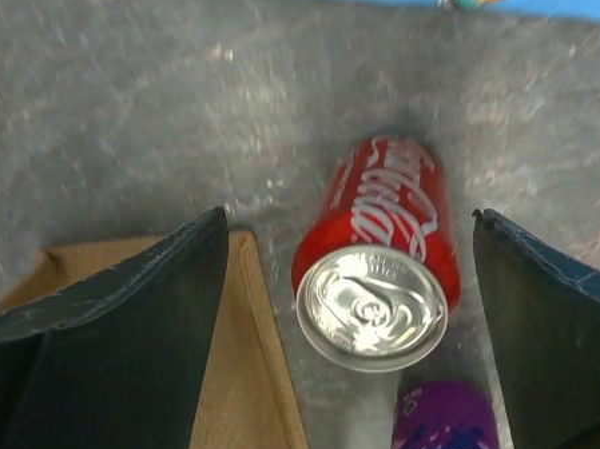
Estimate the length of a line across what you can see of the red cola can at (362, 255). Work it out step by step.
Actual size ≈ 6.0 cm
Edge pixels: (293, 266), (453, 243)
Size in pixels = √((453 - 293)² + (266 - 243)²) = 162 px
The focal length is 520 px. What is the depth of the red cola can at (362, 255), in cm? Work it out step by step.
Distance = focal length · actual size / size in pixels = 520 · 6.0 / 162 = 19.3 cm
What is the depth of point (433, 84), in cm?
27.0
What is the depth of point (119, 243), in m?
0.33
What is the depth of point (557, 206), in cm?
28.4
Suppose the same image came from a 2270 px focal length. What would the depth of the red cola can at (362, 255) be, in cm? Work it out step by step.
Distance = focal length · actual size / size in pixels = 2270 · 6.0 / 162 = 84.1 cm
